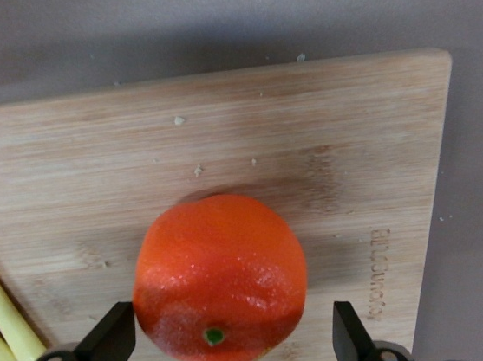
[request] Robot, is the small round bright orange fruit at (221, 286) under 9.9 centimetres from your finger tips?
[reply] Yes
